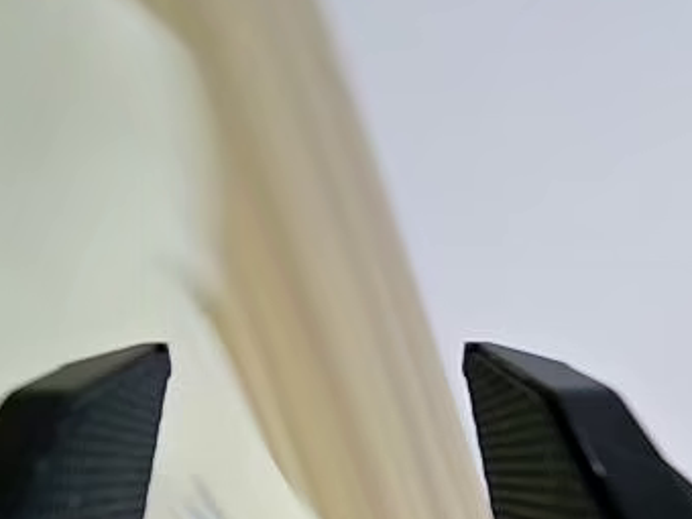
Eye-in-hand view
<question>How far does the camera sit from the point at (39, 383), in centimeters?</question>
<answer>7.6 cm from the camera.</answer>
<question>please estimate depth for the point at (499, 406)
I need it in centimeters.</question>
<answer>It's about 8.9 cm away.</answer>
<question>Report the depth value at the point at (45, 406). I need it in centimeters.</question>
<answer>Estimated at 6.6 cm.</answer>
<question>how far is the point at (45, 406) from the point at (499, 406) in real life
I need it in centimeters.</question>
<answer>Close to 6.0 cm.</answer>
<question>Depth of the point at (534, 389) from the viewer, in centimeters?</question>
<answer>Looks like 7.9 cm.</answer>
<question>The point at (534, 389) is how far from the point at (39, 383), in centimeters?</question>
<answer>6.3 cm or so.</answer>
